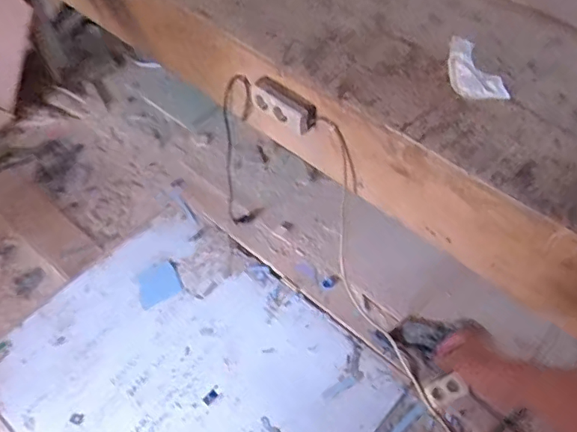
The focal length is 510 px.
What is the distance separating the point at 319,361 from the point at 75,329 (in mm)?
709

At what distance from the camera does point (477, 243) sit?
0.904 m

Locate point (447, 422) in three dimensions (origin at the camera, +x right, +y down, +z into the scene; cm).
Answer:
(41.4, 53.8, 132.1)

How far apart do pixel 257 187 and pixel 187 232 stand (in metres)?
0.278

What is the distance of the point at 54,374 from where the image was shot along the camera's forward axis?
4.653 ft

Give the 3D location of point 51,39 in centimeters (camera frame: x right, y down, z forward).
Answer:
(-90.3, -67.4, 197.5)

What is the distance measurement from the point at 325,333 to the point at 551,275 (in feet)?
2.451

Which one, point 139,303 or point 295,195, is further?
point 295,195

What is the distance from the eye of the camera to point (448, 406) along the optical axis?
132.8 centimetres

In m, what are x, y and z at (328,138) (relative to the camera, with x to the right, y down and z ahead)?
(0.081, -0.154, 1.018)

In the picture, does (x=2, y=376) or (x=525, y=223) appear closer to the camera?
(x=525, y=223)

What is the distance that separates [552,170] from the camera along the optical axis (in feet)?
2.653

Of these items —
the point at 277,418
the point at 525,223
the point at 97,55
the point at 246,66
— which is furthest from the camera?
the point at 97,55

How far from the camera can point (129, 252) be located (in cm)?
165.0

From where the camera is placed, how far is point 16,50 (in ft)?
6.037

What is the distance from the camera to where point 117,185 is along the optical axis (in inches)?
70.77

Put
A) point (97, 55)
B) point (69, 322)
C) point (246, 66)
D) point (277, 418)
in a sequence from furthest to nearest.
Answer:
point (97, 55) → point (69, 322) → point (277, 418) → point (246, 66)

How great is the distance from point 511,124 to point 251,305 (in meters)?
0.938

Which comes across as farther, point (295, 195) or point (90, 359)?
point (295, 195)

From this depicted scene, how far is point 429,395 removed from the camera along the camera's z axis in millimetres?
1348

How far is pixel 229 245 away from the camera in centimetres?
164.5

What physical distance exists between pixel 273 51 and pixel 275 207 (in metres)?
0.758

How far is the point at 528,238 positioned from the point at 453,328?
26.14 inches
